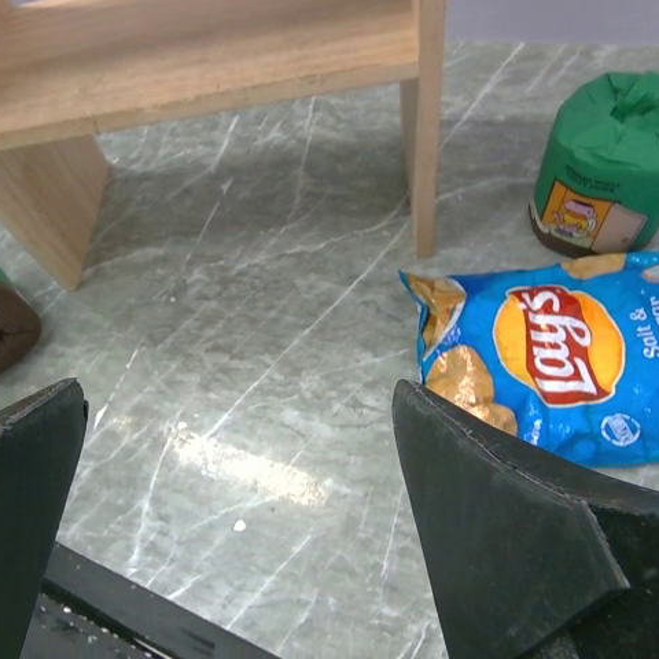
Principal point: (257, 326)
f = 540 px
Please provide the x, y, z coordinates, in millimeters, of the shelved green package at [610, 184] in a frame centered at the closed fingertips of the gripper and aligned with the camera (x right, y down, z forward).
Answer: [274, -126, 256]
